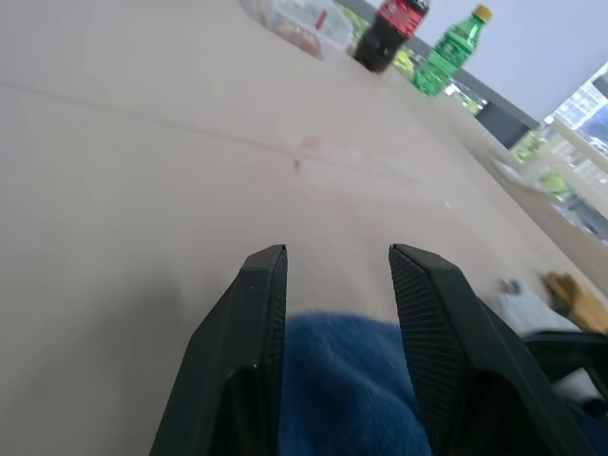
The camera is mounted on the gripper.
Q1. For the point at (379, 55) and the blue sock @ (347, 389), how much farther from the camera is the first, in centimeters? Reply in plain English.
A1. by 42.1 cm

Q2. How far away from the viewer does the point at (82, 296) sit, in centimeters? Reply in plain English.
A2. Its depth is about 10.4 cm.

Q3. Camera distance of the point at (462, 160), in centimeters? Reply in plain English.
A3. 48.5 cm or so.

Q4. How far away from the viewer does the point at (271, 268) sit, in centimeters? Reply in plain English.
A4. The point at (271, 268) sits about 8.6 cm away.

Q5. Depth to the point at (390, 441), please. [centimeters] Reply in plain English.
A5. 9.6 cm, roughly.

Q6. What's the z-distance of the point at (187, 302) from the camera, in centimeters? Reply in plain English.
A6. The camera is 12.1 cm from the point at (187, 302).

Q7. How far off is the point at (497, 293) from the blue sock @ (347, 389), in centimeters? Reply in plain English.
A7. 19.5 cm or so.

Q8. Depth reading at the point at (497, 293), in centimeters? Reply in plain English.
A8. The point at (497, 293) sits about 25.8 cm away.

